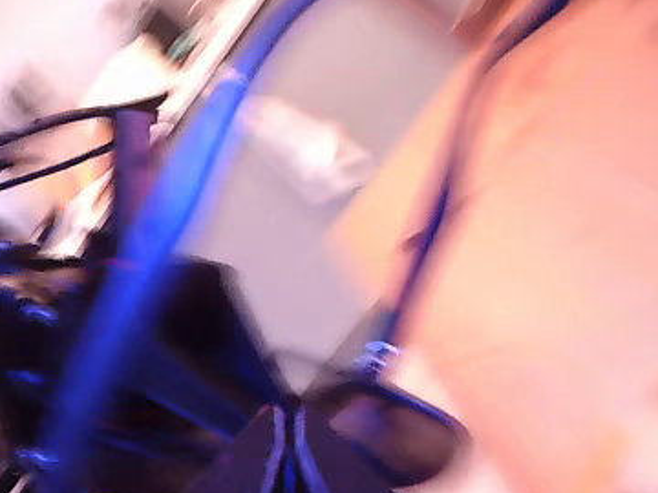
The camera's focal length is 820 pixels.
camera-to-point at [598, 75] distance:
2.2ft
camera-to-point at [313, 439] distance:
0.4ft
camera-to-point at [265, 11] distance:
6.7ft
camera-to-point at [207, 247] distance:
7.3ft
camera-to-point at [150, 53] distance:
8.2ft
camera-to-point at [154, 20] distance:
8.2ft
